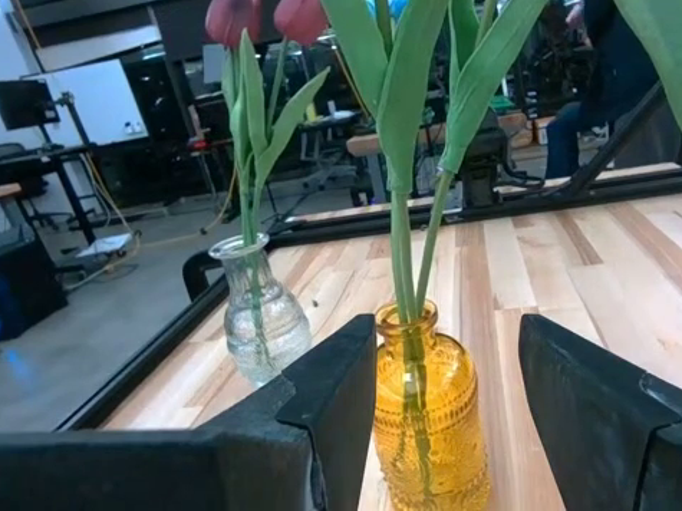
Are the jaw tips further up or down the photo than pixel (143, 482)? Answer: up
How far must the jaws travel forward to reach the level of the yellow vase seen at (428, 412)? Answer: 94 millimeters
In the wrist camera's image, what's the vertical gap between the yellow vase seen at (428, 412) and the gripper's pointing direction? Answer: down 96 millimeters
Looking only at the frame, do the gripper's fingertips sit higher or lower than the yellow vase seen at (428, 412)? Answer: higher
